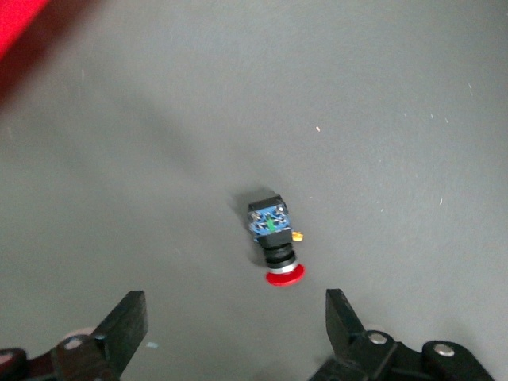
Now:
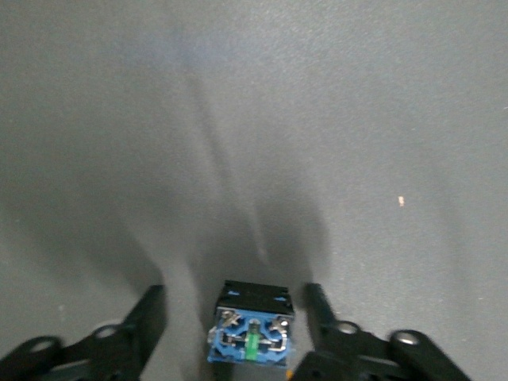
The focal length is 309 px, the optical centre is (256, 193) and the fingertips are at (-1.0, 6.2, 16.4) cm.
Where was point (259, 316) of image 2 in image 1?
[268, 209]
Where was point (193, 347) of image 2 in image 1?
[247, 242]
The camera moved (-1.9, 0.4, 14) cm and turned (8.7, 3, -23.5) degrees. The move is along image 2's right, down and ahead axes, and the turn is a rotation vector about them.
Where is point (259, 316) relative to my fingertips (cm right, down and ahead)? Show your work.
In image 1: (268, 209)
Lens distortion: small
Without the rotation = (268, 209) rotated by (-8.7, -3, 23.5) degrees = (235, 256)
Parallax in y = 256 - 316 = -60 px
Pixels from centre = 256 - 193 = 63 px
Depth = (focal length * move down - pixels from centre * move ahead) / parallax = (309 * 0.4 - 63 * 14) / (-60) = (123.6 - 882) / (-60) = -758.4 / (-60) = 12.6 cm
Right of the camera = (x - centre x) * depth / focal length = (259 - 256) * 12.6 / 309 = 0.1 cm
Down from the camera = (y - centre y) * depth / focal length = (316 - 193) * 12.6 / 309 = 5.0 cm
From the fingertips = (right, down, depth) - fingertips = (0.1, 5.0, 12.6) - (-1.0, 6.2, 16.4) = (1.1, -1.2, -3.8) cm
Between the fingers? maybe
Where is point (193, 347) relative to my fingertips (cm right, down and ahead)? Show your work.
In image 1: (247, 242)
Lens distortion: small
Without the rotation = (247, 242) rotated by (-8.7, -3, 23.5) degrees = (201, 279)
Parallax in y = 279 - 347 = -68 px
Pixels from centre = 279 - 193 = 86 px
Depth = (focal length * move down - pixels from centre * move ahead) / parallax = (309 * 0.4 - 86 * 14) / (-68) = (123.6 - 1204) / (-68) = -1080.4 / (-68) = 15.9 cm
Right of the camera = (x - centre x) * depth / focal length = (193 - 256) * 15.9 / 309 = -3.2 cm
Down from the camera = (y - centre y) * depth / focal length = (347 - 193) * 15.9 / 309 = 7.9 cm
From the fingertips = (right, down, depth) - fingertips = (-3.2, 7.9, 15.9) - (-1.0, 6.2, 16.4) = (-2.2, 1.7, -0.5) cm
Between the fingers? maybe
